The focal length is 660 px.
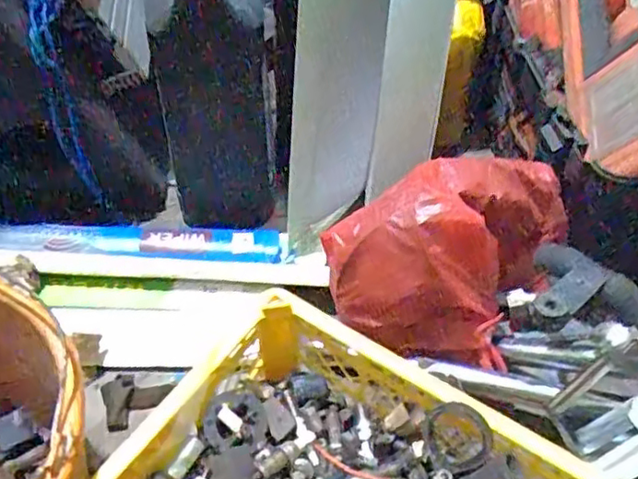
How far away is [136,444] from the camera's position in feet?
1.524

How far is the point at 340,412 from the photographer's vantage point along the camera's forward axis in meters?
0.557

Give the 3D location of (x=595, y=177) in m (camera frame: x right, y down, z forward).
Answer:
(0.236, -0.053, 0.561)

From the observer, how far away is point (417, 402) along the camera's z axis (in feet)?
1.668

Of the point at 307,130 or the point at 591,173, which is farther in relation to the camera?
the point at 307,130

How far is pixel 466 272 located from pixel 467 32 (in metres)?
0.331

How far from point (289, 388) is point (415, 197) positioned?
19.6 cm

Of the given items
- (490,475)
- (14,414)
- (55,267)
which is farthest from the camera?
(55,267)

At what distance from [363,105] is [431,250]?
22.1 centimetres

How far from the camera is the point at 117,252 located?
67.6 cm

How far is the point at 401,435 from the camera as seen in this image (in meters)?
0.514

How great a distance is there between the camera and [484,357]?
0.613m

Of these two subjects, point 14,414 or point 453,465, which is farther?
point 14,414

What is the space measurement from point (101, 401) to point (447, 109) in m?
0.522

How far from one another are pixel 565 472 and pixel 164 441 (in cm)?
28.8

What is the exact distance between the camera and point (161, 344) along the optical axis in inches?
25.47

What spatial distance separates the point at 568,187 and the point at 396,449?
0.876 feet

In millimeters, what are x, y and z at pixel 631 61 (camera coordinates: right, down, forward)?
(288, -165, 606)

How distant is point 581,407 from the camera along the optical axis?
571 millimetres

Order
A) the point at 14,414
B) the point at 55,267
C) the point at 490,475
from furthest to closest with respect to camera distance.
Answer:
1. the point at 55,267
2. the point at 14,414
3. the point at 490,475

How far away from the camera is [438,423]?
0.496 m

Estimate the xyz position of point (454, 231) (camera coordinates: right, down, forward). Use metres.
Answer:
(0.111, -0.006, 0.540)

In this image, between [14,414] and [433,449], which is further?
[14,414]
